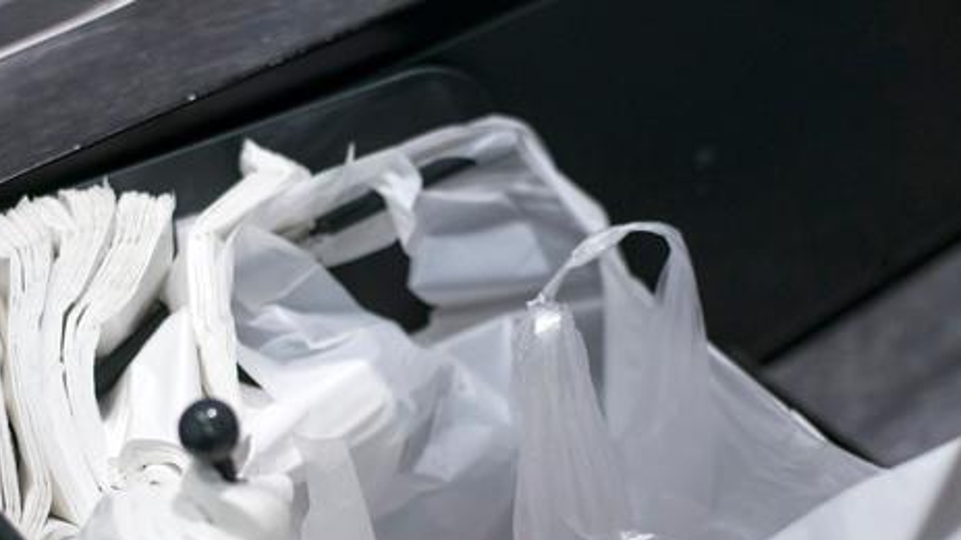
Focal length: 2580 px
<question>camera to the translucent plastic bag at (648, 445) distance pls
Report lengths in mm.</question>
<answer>1008mm.</answer>
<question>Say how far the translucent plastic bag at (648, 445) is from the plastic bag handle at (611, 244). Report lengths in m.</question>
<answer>0.097m.</answer>
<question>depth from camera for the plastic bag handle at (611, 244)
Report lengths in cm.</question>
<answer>94.5cm.</answer>
